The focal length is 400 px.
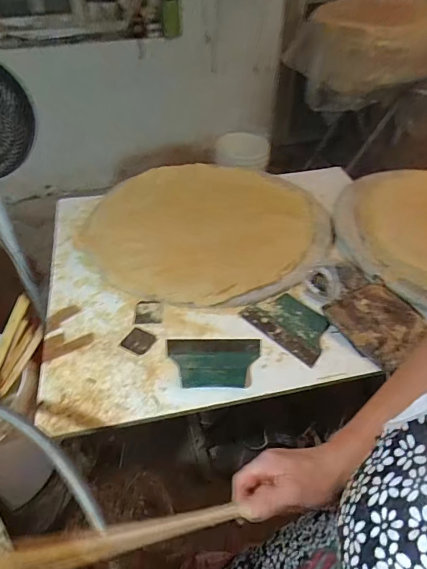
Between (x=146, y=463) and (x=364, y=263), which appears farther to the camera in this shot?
(x=146, y=463)

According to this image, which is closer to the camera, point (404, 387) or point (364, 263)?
point (404, 387)

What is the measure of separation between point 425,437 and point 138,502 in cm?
97.2

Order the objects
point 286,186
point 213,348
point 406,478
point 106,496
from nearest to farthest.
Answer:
point 406,478, point 213,348, point 106,496, point 286,186

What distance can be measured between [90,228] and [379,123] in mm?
1726

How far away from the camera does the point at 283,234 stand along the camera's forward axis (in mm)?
1054

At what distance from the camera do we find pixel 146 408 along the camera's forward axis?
2.365ft

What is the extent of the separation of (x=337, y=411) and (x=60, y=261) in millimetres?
966

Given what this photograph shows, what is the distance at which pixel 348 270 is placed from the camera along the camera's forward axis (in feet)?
3.133

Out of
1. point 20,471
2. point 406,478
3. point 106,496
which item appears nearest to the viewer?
point 406,478

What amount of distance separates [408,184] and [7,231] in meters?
1.224

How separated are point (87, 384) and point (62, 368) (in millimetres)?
69

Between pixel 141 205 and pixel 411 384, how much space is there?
0.883 metres

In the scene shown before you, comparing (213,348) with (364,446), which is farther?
(213,348)

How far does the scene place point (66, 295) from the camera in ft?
3.152

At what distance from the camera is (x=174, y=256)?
991mm

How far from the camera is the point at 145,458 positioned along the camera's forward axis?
131.2cm

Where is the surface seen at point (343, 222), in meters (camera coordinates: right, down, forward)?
(0.362, -0.172, 1.118)

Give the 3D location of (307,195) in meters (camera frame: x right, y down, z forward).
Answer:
(0.282, -0.269, 1.207)

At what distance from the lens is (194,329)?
0.872 m

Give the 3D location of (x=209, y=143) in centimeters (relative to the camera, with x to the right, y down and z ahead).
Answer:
(-2.4, -89.7, 255.3)

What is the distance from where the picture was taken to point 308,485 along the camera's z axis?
412mm

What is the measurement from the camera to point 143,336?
0.858 m
